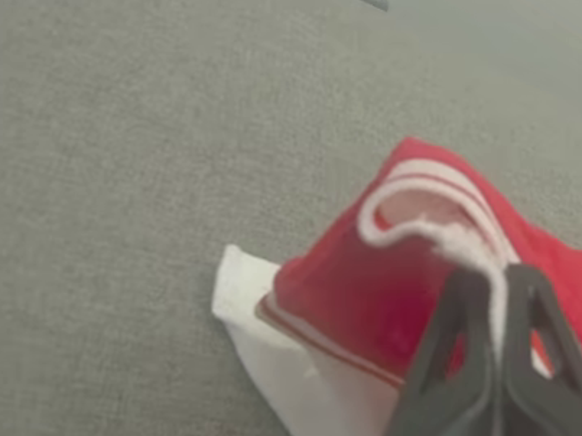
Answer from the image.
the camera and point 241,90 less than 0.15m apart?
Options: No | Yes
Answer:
No
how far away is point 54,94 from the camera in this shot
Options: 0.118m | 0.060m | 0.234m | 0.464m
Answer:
0.234m
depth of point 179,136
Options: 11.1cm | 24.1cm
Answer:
24.1cm
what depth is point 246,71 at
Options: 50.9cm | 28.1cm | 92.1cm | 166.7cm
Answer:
28.1cm
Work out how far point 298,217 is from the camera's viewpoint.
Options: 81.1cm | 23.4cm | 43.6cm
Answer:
23.4cm
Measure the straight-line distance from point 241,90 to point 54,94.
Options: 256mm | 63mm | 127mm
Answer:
63mm
